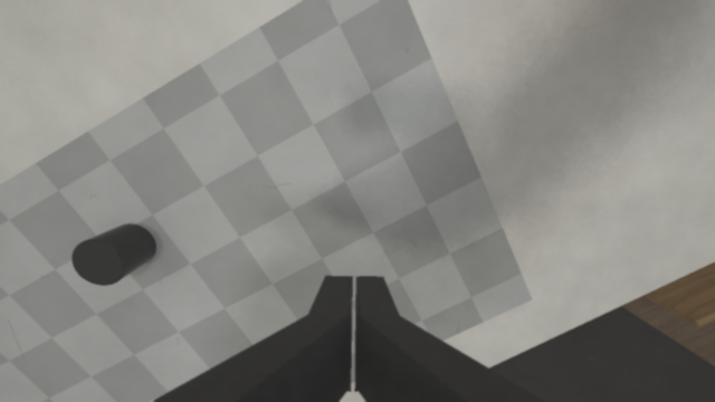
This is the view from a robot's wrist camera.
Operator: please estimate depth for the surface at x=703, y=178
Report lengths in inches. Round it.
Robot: Roughly 8 in
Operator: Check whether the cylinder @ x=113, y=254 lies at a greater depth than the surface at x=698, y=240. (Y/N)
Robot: N
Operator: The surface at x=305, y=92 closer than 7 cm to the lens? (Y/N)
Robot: N
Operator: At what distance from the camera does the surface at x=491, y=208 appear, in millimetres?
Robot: Roughly 189 mm
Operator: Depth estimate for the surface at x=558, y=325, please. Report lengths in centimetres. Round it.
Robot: Roughly 22 cm
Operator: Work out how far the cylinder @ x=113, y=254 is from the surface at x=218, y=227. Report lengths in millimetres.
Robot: Roughly 55 mm
